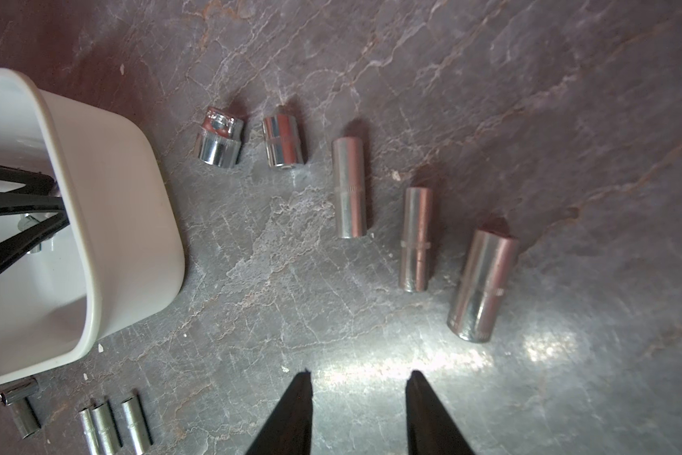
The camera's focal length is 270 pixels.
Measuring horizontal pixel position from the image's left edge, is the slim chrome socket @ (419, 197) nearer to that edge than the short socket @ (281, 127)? no
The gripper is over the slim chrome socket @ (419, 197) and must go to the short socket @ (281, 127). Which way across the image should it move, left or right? left
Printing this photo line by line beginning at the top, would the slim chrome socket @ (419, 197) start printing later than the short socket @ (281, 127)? yes
